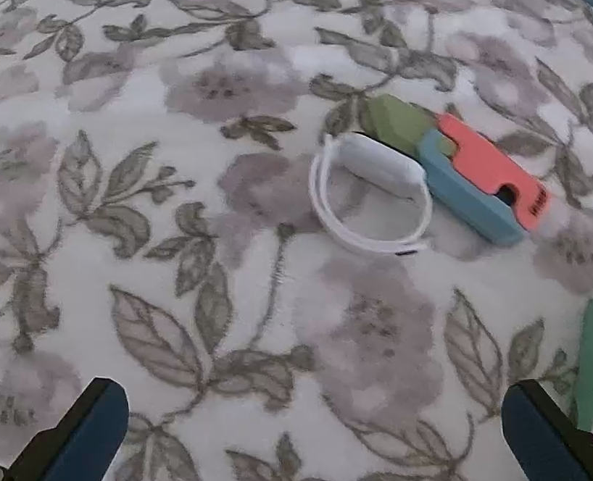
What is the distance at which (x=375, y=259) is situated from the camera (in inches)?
7.87

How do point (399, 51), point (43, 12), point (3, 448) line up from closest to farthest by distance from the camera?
point (3, 448)
point (399, 51)
point (43, 12)

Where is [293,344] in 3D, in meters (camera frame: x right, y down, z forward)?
(-0.002, 0.044, 0.185)

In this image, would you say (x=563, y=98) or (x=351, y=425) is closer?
(x=351, y=425)

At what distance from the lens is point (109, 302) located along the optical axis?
0.615 ft

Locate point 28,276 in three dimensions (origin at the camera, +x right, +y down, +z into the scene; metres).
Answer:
(-0.131, 0.016, 0.189)

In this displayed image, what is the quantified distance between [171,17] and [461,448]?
0.295 m

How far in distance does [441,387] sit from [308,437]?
6.2cm

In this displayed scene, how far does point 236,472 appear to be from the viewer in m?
0.163

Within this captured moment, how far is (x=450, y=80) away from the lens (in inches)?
9.31

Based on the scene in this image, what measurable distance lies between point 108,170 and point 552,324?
9.31 inches

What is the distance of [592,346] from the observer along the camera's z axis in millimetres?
174

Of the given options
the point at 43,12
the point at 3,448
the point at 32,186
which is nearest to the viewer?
the point at 3,448

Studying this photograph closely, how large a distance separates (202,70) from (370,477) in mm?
220

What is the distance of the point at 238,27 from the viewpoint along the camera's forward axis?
0.250m

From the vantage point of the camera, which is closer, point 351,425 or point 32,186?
point 351,425

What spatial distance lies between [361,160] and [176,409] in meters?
0.135

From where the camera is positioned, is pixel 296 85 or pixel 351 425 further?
pixel 296 85

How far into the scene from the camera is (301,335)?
186mm

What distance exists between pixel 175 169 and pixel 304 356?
0.360 ft

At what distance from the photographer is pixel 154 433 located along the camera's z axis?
0.167m

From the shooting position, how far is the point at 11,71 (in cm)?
23.8

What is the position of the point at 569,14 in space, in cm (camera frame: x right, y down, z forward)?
(22.6, -19.2, 28.6)
